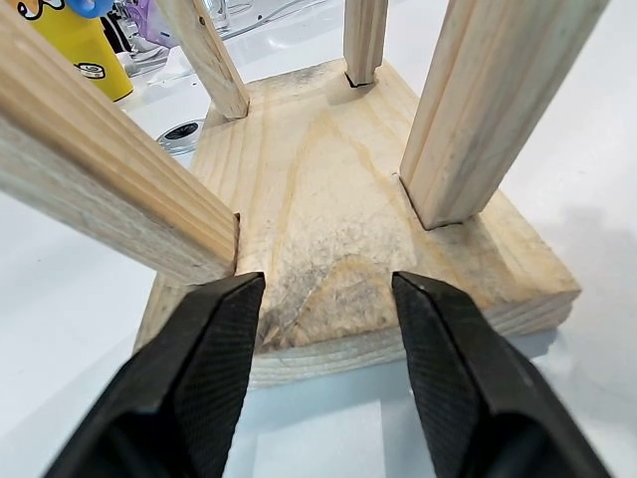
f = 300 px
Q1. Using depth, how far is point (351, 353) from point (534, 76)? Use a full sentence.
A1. The straight-line distance between point (351, 353) and point (534, 76) is 9.3 cm.

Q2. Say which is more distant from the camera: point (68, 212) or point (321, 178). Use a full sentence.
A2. Between point (68, 212) and point (321, 178), the greater distance from the camera belongs to point (321, 178).

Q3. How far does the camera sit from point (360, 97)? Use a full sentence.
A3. The distance from the camera to point (360, 97) is 21.1 cm.

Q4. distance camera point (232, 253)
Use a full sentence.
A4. In this image, the depth of point (232, 253) is roughly 12.4 cm.

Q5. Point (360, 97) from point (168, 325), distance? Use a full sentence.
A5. The actual distance between point (360, 97) and point (168, 325) is close to 20.4 cm.

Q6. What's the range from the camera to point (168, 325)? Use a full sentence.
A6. Point (168, 325) appears at a camera distance of 6.3 cm.

